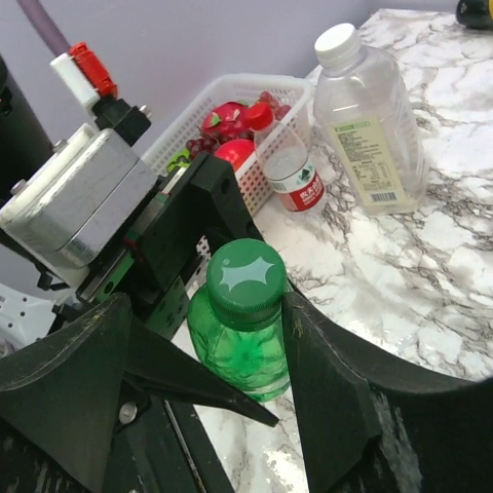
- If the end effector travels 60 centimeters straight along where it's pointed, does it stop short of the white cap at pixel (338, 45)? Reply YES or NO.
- NO
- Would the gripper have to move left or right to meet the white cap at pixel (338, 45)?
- Right
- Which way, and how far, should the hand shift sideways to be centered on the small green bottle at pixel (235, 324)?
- Right: 1 centimeter
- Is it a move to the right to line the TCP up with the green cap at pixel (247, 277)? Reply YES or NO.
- YES
